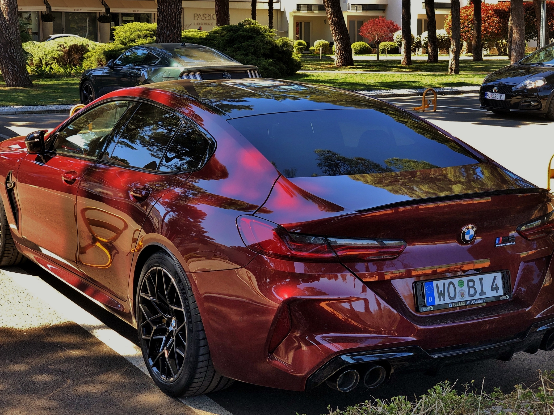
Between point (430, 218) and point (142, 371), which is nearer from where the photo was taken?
point (430, 218)

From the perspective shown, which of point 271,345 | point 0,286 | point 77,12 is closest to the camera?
point 271,345

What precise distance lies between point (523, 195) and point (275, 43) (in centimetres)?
2428

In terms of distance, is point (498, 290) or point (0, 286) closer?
point (498, 290)

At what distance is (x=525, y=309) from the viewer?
3.55 meters

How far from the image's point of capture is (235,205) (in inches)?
139

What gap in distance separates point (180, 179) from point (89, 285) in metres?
1.14

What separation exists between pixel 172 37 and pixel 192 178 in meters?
20.1

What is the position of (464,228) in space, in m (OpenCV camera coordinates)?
(0.82, 0.09, 3.38)

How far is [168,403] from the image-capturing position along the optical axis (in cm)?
383

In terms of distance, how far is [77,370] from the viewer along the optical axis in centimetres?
422

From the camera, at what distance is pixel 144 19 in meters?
54.6

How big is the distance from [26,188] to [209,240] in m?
2.31

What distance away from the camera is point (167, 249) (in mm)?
3766

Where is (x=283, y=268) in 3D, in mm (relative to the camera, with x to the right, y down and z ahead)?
(28, 257, 3205)

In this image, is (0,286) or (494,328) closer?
(494,328)

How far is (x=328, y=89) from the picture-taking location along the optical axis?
496 centimetres

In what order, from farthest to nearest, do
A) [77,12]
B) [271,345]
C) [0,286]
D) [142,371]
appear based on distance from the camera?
[77,12] > [0,286] > [142,371] > [271,345]

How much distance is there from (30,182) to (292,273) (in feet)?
8.96

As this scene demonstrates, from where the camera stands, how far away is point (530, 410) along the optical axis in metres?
3.28

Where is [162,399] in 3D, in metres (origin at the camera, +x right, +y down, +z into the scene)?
(-0.58, 0.97, 3.88)

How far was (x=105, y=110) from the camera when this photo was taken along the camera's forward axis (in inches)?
195

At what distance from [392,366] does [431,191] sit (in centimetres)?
82
